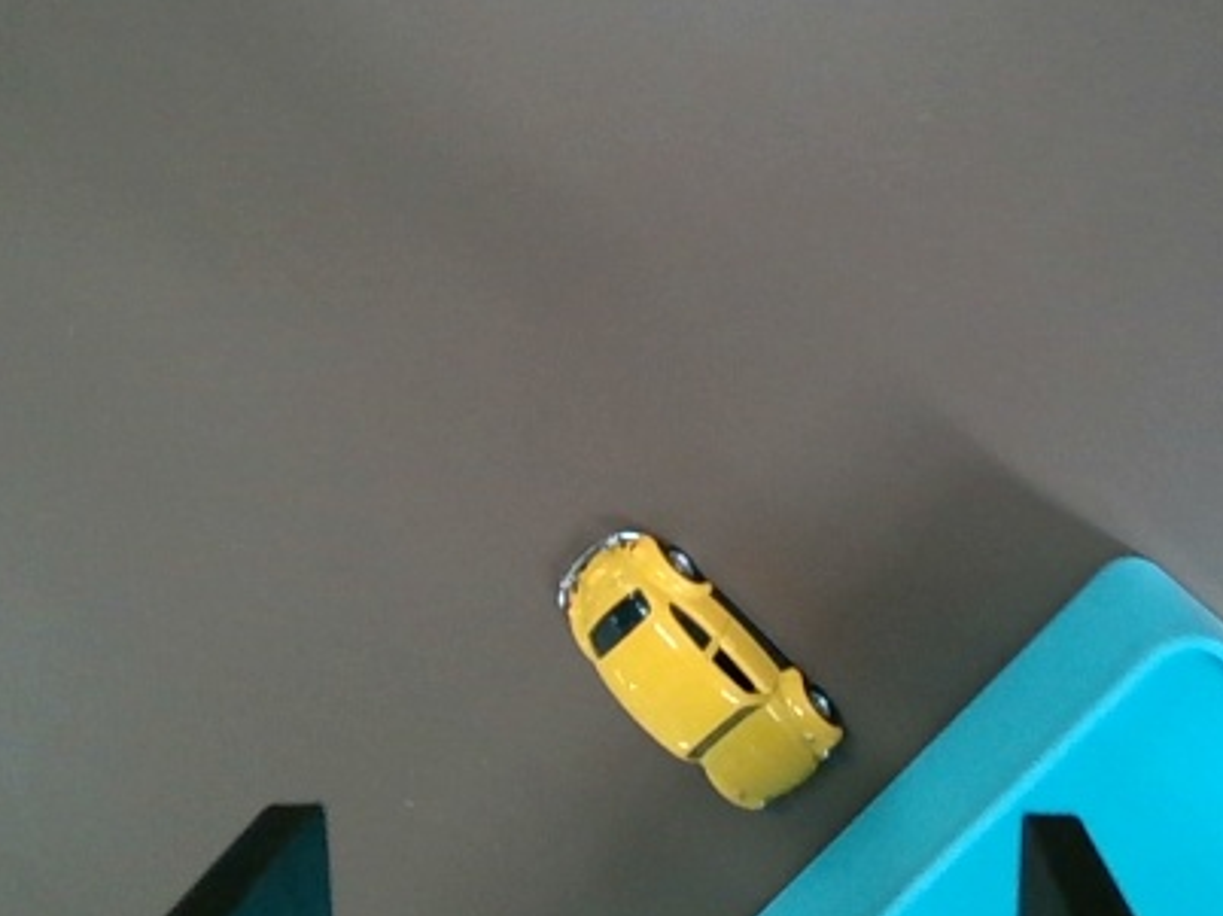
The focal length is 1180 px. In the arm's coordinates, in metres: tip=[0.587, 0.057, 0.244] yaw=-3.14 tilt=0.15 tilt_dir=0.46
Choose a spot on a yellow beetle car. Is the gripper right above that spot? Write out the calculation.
Yellow beetle car: at (704, 680)
Going straight down, the gripper lands at: (816, 457)
Offset right in the picture ≈ -0.034 m
Offset up in the picture ≈ -0.069 m
Picture right, in the arm's axes = (cos(yaw), sin(yaw)) = (cos(-3.14), sin(-3.14)) = (-1.000, -0.002)
Picture up, in the arm's axes = (-sin(yaw), cos(yaw)) = (0.002, -1.000)
Move = offset right × picture right + offset up × picture up = -0.034 × (-1.000, -0.002) + (-0.069) × (0.002, -1.000) = (0.034, 0.069) m
New position = tip + move = (0.587, 0.057) + (0.034, 0.069) = (0.621, 0.126) m
Length of the move = √(0.034² + 0.069²) = 0.077 m
Lined up (within 0.02 m)? 0.077 ≥ 0.02, so no
